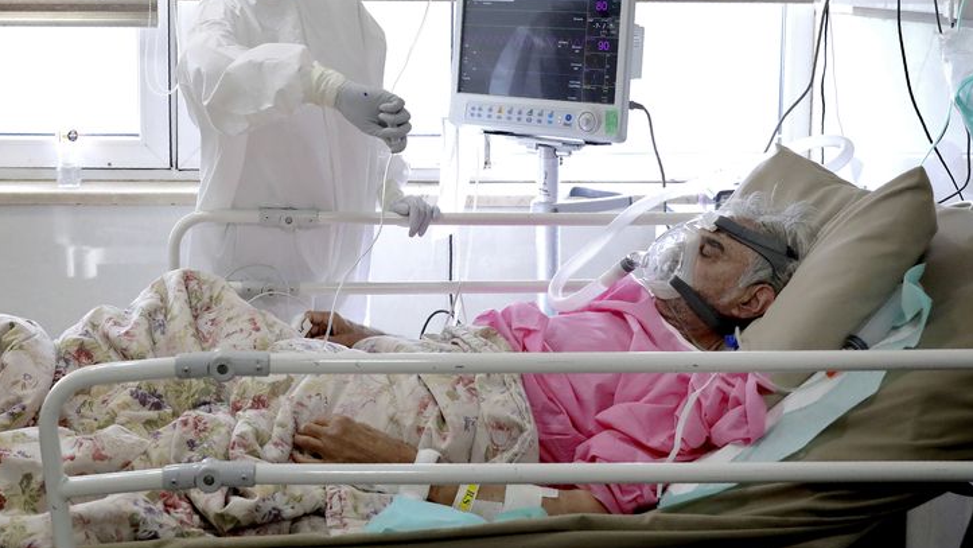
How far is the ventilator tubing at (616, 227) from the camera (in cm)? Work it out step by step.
Opposite edges: (554, 312), (713, 174)
Actual size ~ 40.6 cm
Size in the image = sqrt((713 - 554)**2 + (312 - 174)**2) = 211 px
Focal length ~ 1210 px
Distance from the camera = focal length * actual size / size in the image = 1210 * 40.6 / 211 = 232.8 cm
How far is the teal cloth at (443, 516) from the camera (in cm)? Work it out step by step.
Opposite edges: (367, 523), (547, 515)
Actual size ~ 24.2 cm
Size in the image = sqrt((547 - 367)**2 + (523 - 515)**2) = 180 px
Distance from the camera = focal length * actual size / size in the image = 1210 * 24.2 / 180 = 162.7 cm
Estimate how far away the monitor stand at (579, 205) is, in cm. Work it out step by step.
Opposite edges: (550, 138), (550, 281)
Actual size ~ 30.9 cm
Size in the image = 281 - 138 = 143 px
Distance from the camera = focal length * actual size / size in the image = 1210 * 30.9 / 143 = 261.5 cm
